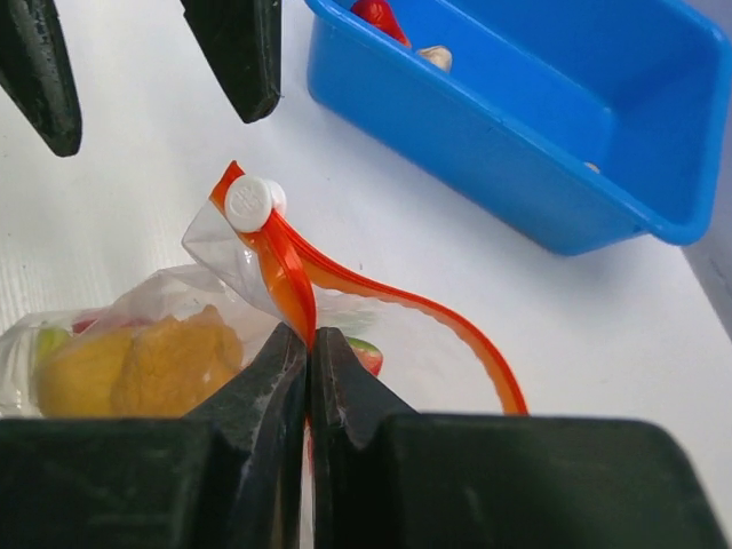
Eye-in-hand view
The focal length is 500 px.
- To grasp the white slider at pixel x=255, y=195, what opening width is needed (centimetres)? Reply in plain English.
- Looks like 1.7 centimeters.
- the depth at the white slider at pixel x=255, y=195 (centimetres)? Reply in plain English.
- Roughly 13.2 centimeters from the viewpoint.
